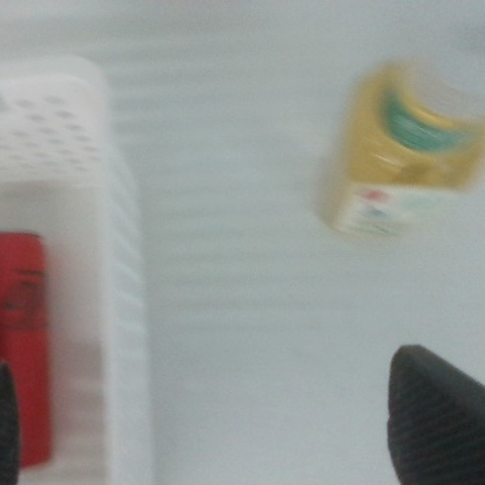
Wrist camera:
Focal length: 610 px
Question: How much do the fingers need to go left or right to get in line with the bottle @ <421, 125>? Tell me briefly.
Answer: Probably 8.0 centimeters to the right.

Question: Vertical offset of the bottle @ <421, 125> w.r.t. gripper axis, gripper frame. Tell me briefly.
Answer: Just 2.8 centimeters up.

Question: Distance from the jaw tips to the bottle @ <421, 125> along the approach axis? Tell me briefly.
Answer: Estimated 12.4 centimeters.

